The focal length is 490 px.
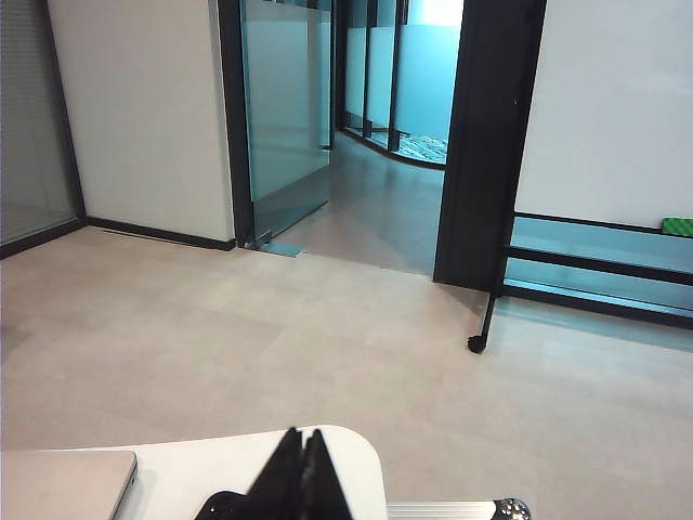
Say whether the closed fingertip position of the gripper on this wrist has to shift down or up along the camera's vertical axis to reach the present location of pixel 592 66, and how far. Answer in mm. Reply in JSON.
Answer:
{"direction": "up", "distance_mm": 636}

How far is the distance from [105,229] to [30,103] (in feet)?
2.425

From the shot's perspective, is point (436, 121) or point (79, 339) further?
point (436, 121)

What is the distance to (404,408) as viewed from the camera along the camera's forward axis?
149.7cm

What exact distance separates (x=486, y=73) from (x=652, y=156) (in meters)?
0.671

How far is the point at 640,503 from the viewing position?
1.206m

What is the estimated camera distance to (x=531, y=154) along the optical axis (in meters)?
1.710

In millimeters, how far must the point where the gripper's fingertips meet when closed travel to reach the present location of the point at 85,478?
360

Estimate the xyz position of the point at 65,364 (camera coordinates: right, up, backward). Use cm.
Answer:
(-95.4, -35.3, -164.4)

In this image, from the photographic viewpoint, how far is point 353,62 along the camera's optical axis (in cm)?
448.6

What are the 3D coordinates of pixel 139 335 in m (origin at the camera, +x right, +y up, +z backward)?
(-0.786, -0.283, -1.819)

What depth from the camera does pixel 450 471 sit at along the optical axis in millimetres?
1280

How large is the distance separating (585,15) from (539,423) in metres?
1.234

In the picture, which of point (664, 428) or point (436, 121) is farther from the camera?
point (436, 121)

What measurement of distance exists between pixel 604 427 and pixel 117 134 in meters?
2.531

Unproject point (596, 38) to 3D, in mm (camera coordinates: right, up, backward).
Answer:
(745, 673, -1514)

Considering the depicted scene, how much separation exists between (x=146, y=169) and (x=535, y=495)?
2.311 meters

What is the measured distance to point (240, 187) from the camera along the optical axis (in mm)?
2489

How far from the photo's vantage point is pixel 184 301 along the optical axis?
6.783 feet

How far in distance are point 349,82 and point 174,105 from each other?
2498 mm

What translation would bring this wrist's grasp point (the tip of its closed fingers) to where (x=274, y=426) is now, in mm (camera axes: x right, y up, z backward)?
(-215, -442, -1313)

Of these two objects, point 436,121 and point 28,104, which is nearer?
point 28,104

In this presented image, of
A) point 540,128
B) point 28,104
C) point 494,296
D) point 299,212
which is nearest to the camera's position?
point 540,128

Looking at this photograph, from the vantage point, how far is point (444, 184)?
85.04 inches

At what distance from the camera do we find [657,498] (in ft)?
3.997

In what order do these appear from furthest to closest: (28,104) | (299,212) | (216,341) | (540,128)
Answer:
1. (299,212)
2. (28,104)
3. (216,341)
4. (540,128)

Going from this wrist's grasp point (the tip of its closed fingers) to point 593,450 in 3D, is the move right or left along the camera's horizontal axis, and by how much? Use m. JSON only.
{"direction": "right", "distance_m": 0.675}
